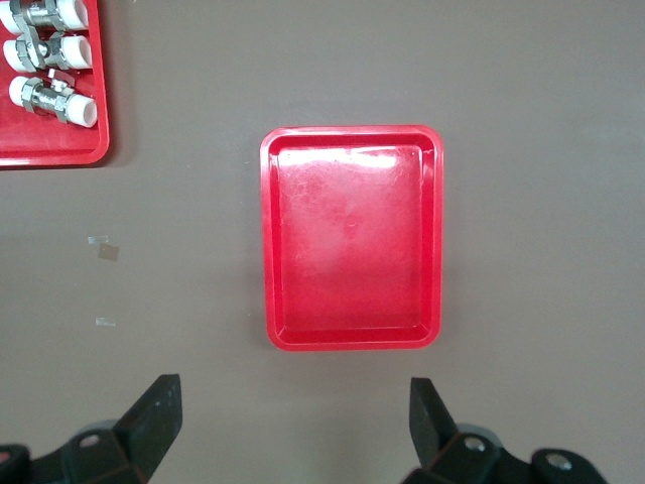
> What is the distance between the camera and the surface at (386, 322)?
62.0 cm
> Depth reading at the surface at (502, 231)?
60.4 cm
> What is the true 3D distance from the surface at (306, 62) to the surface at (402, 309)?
40.3 cm
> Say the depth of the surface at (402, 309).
61.8 cm
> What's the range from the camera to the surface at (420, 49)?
57.1 cm
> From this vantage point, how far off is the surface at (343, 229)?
60.2 cm
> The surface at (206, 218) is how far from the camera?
60.1 cm
